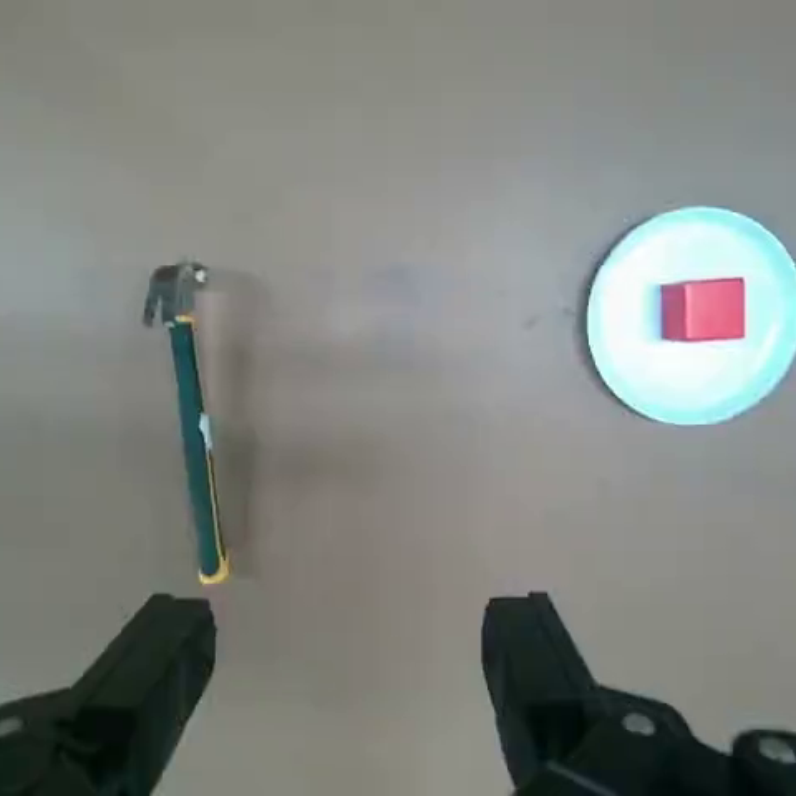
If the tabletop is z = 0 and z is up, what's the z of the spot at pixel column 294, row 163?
0.0 centimetres
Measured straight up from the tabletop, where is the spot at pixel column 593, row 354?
1.8 centimetres
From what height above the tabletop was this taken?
57.1 centimetres
